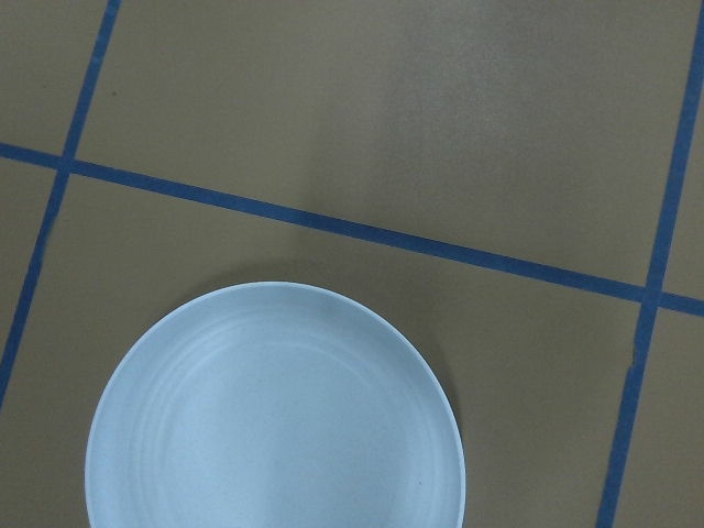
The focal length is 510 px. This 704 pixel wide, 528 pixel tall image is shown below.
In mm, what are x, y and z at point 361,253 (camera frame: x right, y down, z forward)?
(5, -6, 336)

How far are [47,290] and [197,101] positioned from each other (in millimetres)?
167

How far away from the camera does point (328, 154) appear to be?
0.34 m

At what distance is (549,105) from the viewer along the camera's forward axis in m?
0.33

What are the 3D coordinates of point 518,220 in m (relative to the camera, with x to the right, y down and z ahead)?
(0.106, -0.027, 0.328)

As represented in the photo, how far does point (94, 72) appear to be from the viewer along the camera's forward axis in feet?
1.18

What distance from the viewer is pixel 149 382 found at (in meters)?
0.33

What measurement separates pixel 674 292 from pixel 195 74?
347mm

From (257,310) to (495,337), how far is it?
0.499 feet

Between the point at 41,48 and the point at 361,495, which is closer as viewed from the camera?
the point at 361,495

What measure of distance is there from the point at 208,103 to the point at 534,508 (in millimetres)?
340

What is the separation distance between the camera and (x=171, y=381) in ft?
1.08

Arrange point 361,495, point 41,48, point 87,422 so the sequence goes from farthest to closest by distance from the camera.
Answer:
point 41,48 → point 87,422 → point 361,495

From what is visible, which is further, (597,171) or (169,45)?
(169,45)

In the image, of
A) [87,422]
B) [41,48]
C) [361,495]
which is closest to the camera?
[361,495]

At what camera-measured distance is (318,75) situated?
1.137ft

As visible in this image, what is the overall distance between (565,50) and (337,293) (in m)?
0.22

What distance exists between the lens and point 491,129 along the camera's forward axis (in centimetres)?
33.4

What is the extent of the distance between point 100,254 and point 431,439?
0.25 meters

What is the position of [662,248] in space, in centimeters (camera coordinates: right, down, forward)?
(19.4, -0.9, 31.9)

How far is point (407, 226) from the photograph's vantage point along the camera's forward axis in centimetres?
33.4

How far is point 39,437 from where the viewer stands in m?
0.35

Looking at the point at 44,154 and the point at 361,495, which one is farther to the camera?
the point at 44,154
